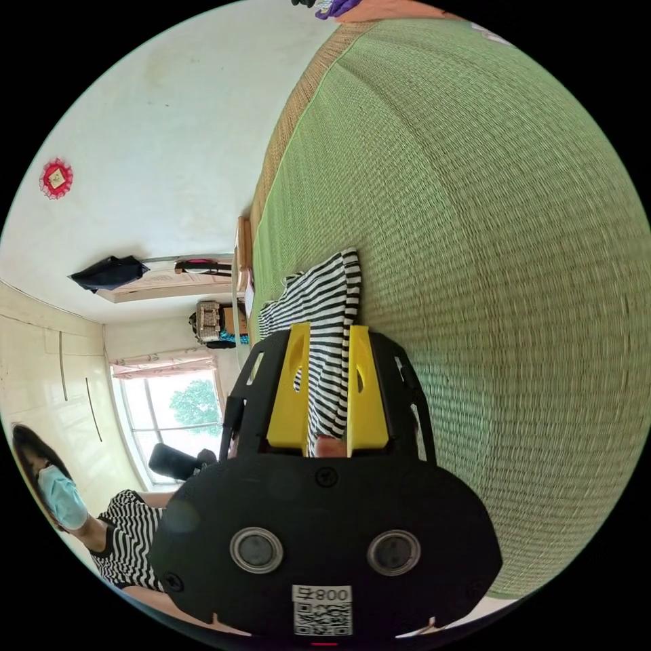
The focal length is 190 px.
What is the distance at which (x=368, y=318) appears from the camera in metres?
0.202

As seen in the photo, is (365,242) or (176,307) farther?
(176,307)

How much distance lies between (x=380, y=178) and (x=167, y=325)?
399.5 centimetres

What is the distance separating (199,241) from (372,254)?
1.551 m

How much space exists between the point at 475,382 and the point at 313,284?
241 mm

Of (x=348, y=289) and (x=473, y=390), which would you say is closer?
(x=473, y=390)

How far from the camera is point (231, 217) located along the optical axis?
1.017 meters

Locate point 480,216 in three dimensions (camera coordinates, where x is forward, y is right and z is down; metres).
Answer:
(0.084, 0.095, -0.072)

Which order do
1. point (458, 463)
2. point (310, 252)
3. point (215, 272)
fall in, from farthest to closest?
point (215, 272)
point (310, 252)
point (458, 463)

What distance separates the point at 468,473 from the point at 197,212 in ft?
4.824

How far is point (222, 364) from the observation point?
3.246m

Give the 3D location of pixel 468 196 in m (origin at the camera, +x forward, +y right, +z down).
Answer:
(0.086, 0.092, -0.089)

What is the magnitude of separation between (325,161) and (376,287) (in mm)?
254

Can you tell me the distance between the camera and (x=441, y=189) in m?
0.101

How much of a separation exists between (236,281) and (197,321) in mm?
1744

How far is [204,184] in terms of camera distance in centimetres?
69.1

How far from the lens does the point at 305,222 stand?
330 millimetres

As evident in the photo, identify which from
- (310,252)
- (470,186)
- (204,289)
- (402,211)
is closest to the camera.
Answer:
(470,186)

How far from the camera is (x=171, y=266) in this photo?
4.463ft

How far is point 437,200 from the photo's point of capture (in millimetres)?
107

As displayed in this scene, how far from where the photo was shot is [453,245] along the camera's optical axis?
0.106 metres

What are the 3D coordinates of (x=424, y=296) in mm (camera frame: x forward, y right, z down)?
(136, 74, -27)
